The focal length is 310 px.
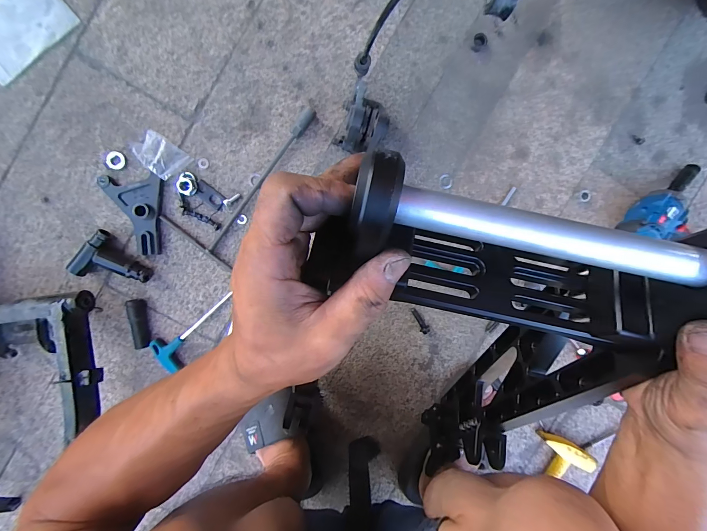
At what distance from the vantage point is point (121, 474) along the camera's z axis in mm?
200

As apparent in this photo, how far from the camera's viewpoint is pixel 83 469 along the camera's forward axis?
204 mm

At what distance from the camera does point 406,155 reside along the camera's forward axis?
511 millimetres

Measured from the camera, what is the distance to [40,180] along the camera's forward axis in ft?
1.549

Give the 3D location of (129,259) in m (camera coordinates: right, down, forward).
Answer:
(-0.347, -0.009, 0.481)

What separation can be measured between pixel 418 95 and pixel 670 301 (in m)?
0.457

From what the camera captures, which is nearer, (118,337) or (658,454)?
(658,454)

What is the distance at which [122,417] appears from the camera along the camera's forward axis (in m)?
0.213

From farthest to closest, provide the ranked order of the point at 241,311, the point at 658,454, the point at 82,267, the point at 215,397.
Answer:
the point at 82,267 → the point at 658,454 → the point at 215,397 → the point at 241,311

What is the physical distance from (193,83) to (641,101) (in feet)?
2.447

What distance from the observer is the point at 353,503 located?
0.417 metres

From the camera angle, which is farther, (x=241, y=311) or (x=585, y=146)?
(x=585, y=146)

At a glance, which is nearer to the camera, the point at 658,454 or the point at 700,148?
the point at 658,454

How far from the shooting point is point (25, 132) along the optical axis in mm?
472

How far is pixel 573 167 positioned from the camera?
1.754 ft

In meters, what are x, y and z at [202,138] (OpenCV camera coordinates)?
(-0.238, -0.199, 0.489)

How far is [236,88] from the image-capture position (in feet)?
1.596

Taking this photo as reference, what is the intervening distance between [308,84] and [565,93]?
43.2cm

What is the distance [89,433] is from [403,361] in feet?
1.405

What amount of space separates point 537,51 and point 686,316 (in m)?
0.532

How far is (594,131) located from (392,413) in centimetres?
59.6

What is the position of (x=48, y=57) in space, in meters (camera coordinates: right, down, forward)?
(-0.449, -0.306, 0.457)

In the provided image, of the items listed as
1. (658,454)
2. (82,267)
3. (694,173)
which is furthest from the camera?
(694,173)
